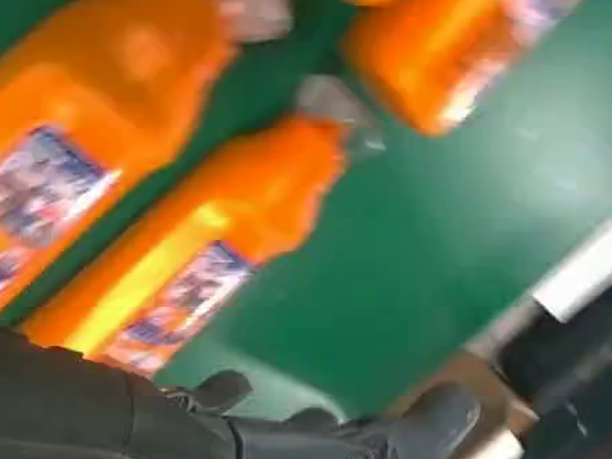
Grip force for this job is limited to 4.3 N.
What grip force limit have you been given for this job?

4.3 N

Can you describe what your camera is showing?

Several orange bottles with colorful labels lie on a green surface, with dark gripper fingers along the bottom and some blurry objects at the lower right.

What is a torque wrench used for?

A torque wrench is used to tighten bolts or nuts to a specific torque.

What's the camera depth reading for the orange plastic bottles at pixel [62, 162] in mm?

Roughly 279 mm.

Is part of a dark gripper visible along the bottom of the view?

Yes, dark gripper fingers can be seen along the bottom edge.

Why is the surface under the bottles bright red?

The surface under the bottles is actually green, not red.

